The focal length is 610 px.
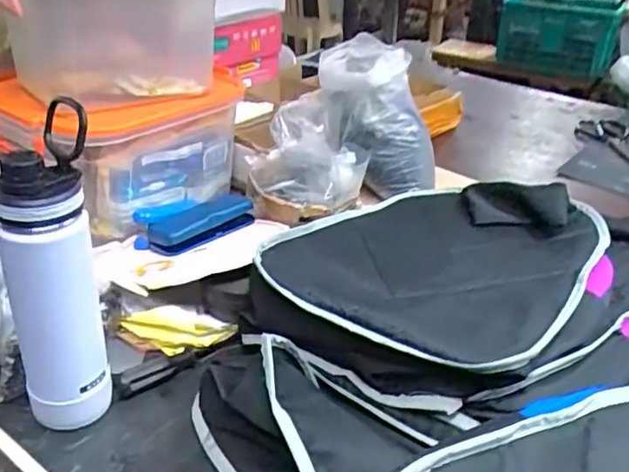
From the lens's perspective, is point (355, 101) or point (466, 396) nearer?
point (466, 396)

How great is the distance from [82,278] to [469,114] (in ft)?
3.583

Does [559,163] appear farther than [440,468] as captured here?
Yes

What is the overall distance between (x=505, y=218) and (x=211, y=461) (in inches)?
18.51

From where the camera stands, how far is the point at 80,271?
0.512 metres

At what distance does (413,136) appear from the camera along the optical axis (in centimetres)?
95.6

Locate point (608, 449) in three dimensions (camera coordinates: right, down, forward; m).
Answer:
(0.212, 0.153, 0.442)

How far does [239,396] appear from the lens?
535 millimetres

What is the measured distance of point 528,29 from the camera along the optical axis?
2525 mm

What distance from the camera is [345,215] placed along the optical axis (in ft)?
2.629

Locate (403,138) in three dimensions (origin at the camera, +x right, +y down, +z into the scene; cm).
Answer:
(13.9, -15.2, 95.5)

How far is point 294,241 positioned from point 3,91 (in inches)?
18.21

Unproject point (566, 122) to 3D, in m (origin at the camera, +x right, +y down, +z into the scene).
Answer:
(0.548, -0.246, 1.333)

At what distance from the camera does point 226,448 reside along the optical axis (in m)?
0.574

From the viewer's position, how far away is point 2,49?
0.915 metres

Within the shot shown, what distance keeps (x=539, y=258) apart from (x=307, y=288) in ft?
0.886

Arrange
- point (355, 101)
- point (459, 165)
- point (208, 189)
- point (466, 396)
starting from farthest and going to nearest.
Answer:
point (459, 165), point (208, 189), point (355, 101), point (466, 396)

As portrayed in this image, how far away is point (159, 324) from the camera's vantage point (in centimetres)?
70.8

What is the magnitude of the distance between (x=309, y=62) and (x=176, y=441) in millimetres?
920

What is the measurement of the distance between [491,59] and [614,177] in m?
1.790

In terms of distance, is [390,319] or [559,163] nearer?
[390,319]

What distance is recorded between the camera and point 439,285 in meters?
0.624

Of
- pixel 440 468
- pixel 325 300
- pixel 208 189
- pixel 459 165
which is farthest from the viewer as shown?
pixel 459 165
